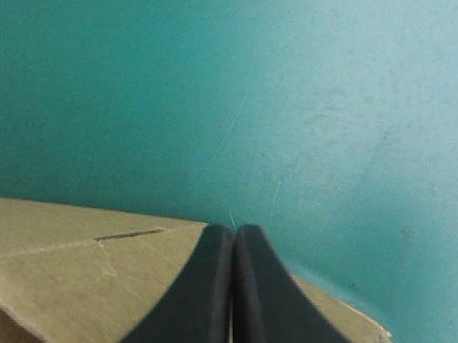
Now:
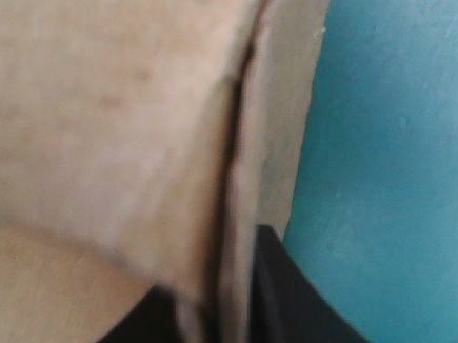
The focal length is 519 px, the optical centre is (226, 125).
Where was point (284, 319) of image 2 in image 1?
on the gripper
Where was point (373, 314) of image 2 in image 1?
out of view
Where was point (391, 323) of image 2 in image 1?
out of view
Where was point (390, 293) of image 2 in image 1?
out of view
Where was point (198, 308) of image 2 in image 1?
on the gripper
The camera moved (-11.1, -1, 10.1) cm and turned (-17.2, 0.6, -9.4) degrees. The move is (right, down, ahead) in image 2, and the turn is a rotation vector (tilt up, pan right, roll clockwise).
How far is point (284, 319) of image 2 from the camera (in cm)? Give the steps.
Same point in image 1: it moves with the camera, so can't triangulate
Estimated depth ≈ 8.0 cm
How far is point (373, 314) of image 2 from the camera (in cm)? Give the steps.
Same point in image 1: out of view, so can't triangulate
Estimated depth ≈ 23.1 cm
